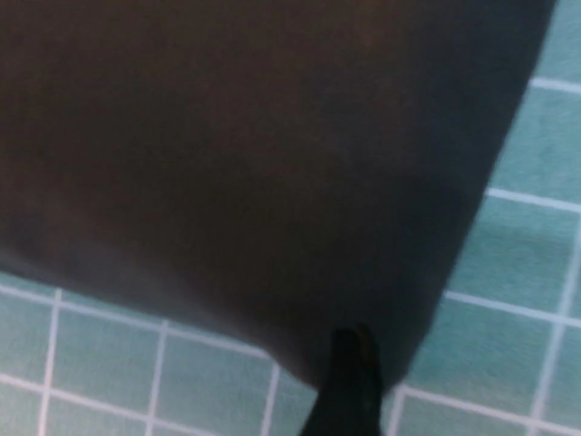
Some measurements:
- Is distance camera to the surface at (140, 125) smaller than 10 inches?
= Yes.
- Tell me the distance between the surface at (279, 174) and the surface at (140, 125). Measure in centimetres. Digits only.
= 5.2
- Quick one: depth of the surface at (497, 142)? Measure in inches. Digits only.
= 7.1
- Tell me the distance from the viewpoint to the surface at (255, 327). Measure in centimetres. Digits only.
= 19.8
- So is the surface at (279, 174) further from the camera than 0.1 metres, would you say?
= Yes.
